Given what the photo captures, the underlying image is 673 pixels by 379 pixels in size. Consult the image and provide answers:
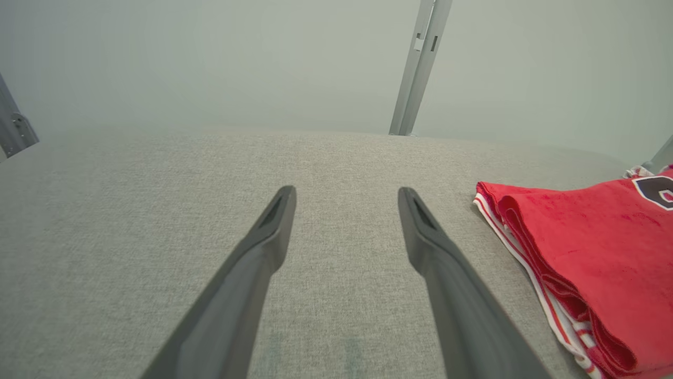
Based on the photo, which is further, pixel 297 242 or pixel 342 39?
pixel 342 39

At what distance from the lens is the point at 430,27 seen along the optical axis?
60.9cm

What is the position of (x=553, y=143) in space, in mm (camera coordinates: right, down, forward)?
(713, -127, 825)

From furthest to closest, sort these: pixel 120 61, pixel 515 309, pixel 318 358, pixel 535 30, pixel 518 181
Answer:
pixel 535 30 → pixel 120 61 → pixel 518 181 → pixel 515 309 → pixel 318 358

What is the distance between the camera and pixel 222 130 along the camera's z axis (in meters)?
0.371

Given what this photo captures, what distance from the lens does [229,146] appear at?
328mm

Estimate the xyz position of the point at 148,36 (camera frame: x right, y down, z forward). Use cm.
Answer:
(-41.7, -32.2, 54.4)

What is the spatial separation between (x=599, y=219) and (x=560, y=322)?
0.142 meters

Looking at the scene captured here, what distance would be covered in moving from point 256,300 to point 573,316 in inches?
9.39

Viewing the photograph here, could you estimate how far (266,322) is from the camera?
0.526 feet

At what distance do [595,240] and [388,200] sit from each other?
8.11 inches

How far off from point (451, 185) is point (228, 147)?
280 millimetres

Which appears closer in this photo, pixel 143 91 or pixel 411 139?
pixel 411 139

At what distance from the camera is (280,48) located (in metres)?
0.591

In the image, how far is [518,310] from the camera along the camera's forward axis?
7.31 inches

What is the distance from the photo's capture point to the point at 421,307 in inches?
7.09

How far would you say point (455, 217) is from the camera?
0.849 feet

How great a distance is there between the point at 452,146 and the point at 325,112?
37.3 centimetres

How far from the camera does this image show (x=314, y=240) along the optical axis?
21.4cm

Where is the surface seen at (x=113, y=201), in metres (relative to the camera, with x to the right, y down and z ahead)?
(-0.204, 0.018, 0.226)

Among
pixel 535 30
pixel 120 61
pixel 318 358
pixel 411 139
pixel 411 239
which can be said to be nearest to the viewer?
pixel 411 239

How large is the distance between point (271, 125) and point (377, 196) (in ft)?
1.659

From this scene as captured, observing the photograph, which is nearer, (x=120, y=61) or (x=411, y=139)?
(x=411, y=139)
